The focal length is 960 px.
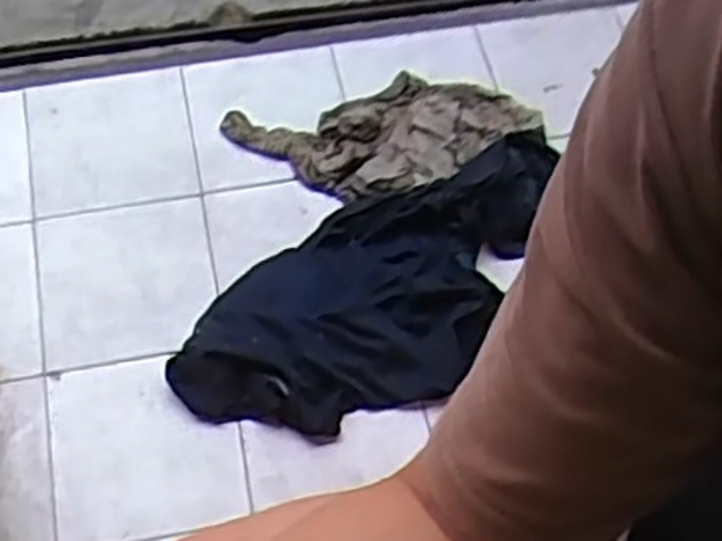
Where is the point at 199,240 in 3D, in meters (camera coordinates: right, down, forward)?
(-0.192, -0.036, 1.135)

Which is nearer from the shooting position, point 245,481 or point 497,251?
point 245,481

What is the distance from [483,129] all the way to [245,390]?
0.455 m

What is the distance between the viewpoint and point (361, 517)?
381 millimetres

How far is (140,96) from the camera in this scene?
1236mm

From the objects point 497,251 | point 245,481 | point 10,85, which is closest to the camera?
point 245,481

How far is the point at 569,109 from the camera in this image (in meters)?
1.261

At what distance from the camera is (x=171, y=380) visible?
3.364 feet

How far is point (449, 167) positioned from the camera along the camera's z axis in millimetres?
1179

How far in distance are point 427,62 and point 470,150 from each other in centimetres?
16.6

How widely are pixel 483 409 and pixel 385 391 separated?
679mm

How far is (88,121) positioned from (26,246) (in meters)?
0.197

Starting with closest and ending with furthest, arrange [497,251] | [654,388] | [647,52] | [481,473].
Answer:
[647,52] < [654,388] < [481,473] < [497,251]

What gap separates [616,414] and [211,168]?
3.006 feet

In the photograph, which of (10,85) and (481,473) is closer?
(481,473)

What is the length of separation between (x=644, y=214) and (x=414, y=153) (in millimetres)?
890

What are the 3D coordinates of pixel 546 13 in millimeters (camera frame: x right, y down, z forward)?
(259, -358, 1347)

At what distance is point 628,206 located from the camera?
293 millimetres

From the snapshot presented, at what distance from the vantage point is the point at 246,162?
118.5 centimetres

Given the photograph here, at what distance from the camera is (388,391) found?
102.8 centimetres

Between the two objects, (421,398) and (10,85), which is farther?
(10,85)

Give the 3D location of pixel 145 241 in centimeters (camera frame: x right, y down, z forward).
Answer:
(-25.4, -3.4, 112.9)

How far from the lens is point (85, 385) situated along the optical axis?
1.034 metres
